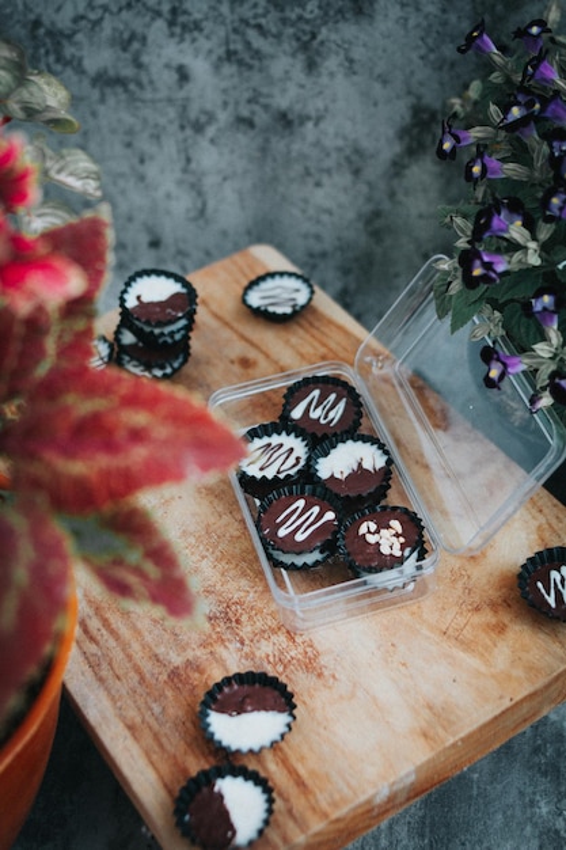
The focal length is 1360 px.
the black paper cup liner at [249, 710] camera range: 54.4 cm
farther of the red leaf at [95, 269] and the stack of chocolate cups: The stack of chocolate cups
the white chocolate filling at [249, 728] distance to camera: 54.0 cm
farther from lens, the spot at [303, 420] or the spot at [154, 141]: The spot at [154, 141]
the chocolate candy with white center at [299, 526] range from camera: 59.1 cm
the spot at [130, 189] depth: 83.8 cm
